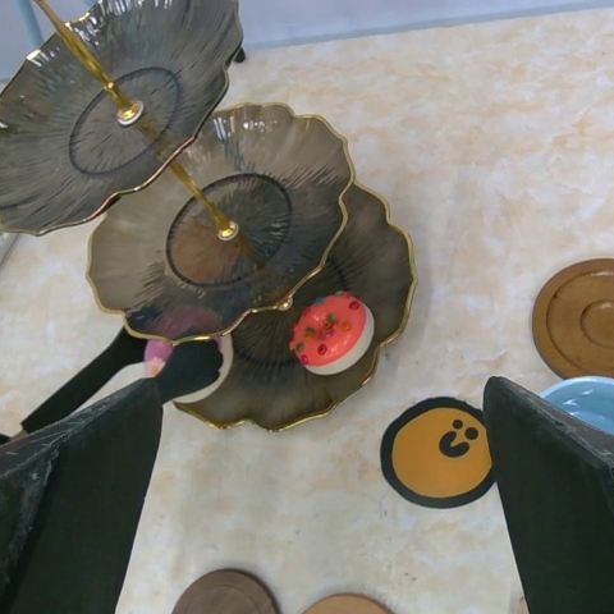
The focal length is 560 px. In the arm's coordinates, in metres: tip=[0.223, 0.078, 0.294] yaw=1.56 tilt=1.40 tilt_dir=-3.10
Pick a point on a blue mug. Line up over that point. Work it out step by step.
Blue mug: pixel (613, 408)
Where the gripper would land: (438, 534)
Error right in the picture ≈ 0.121 m
Error up in the picture ≈ 0.062 m
Picture right, in the arm's axes = (cos(yaw), sin(yaw)) = (cos(1.56), sin(1.56)) = (0.011, 1.000)
Picture up, in the arm's axes = (-sin(yaw), cos(yaw)) = (-1.000, 0.011)
Move = error right * picture right + error up * picture up = 0.121 * (0.011, 1.000) + 0.062 * (-1.000, 0.011) = (-0.061, 0.122) m
New position = tip + move = (0.223, 0.078) + (-0.061, 0.122) = (0.162, 0.200) m
Distance to move = sqrt((-0.061)^2 + 0.122^2) = 0.136 m
Lined up before moving (within 0.02 m)? 0.136 >= 0.02, so no
